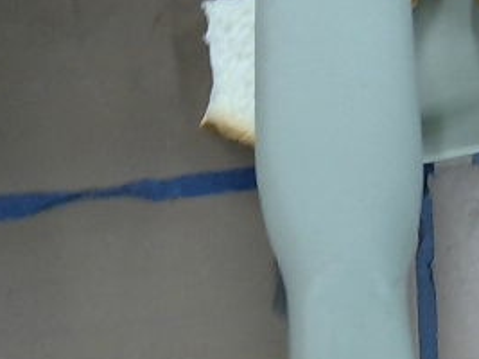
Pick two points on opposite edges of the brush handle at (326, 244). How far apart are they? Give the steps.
Actual span ≈ 2.5 cm
Edge pixels: (273, 248), (414, 239)
Span in the image = sqrt((414 - 273)^2 + (248 - 239)^2) = 141 px
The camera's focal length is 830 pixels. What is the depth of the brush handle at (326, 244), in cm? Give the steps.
Distance from the camera = focal length * actual span / span in the image = 830 * 2.5 / 141 = 14.7 cm
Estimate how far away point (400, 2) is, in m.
0.158
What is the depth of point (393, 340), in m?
0.135
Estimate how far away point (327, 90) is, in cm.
14.6
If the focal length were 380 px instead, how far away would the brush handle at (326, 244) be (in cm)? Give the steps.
Distance from the camera = focal length * actual span / span in the image = 380 * 2.5 / 141 = 6.7 cm
